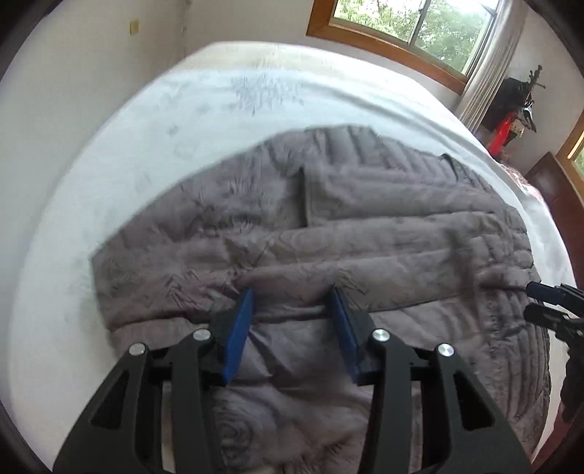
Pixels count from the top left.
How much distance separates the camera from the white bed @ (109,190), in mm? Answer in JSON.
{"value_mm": 175}

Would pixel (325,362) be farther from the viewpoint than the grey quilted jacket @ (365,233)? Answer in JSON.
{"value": false}

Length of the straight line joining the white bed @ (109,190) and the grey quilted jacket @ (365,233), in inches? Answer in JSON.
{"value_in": 9.9}

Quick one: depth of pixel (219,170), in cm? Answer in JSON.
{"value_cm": 18.4}

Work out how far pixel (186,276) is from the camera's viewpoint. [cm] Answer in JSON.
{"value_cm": 13.4}

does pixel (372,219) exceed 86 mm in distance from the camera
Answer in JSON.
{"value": true}

